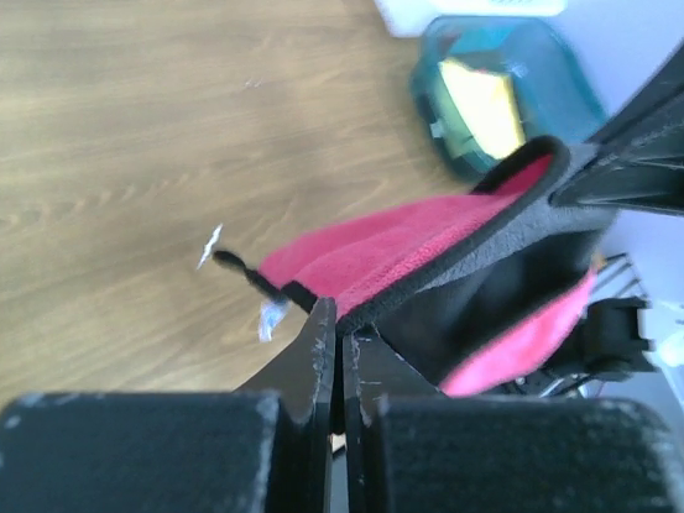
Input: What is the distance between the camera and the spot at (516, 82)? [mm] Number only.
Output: 799
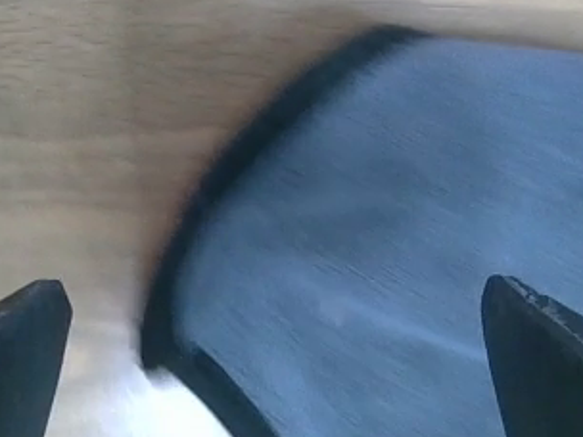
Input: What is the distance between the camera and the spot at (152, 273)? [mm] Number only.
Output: 185
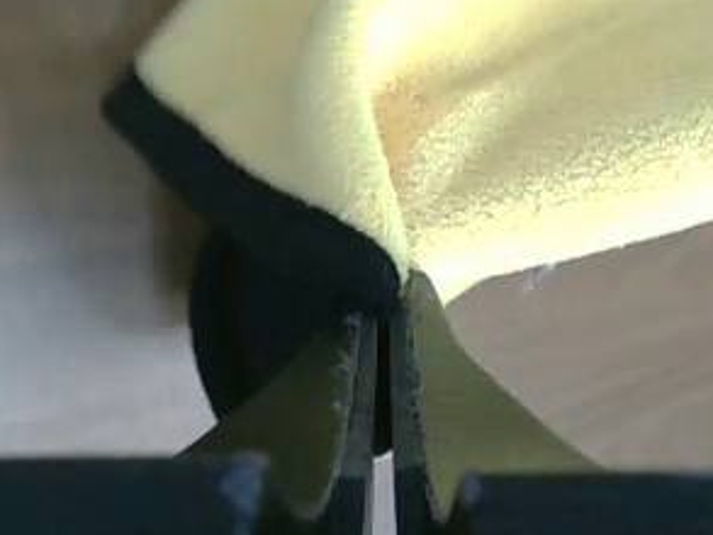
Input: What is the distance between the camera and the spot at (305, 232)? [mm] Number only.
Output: 150
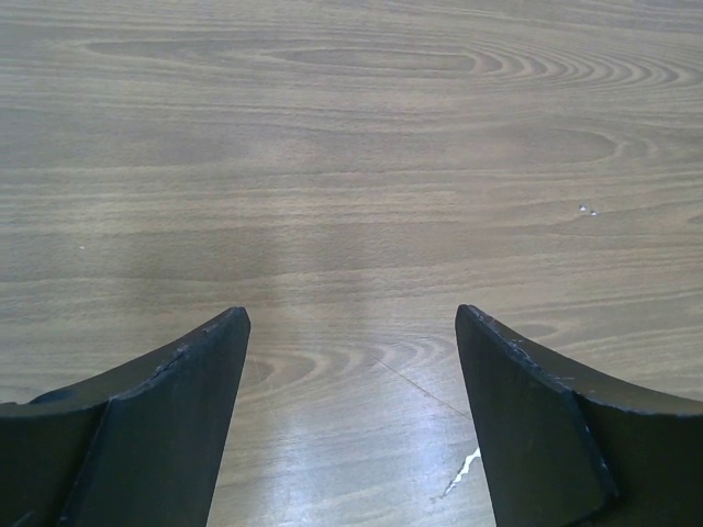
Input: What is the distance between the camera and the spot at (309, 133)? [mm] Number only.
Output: 290
